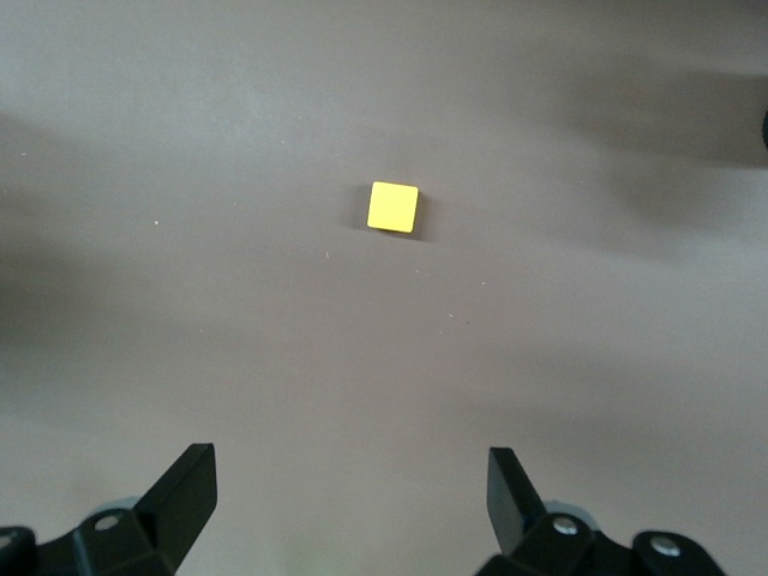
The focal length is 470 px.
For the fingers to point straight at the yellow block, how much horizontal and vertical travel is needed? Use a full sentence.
In the plane perpendicular to the gripper's axis, the tool must move to align with the yellow block by 2.1 cm to the right and 11.6 cm up.
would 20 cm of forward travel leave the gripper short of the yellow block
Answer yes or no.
Yes
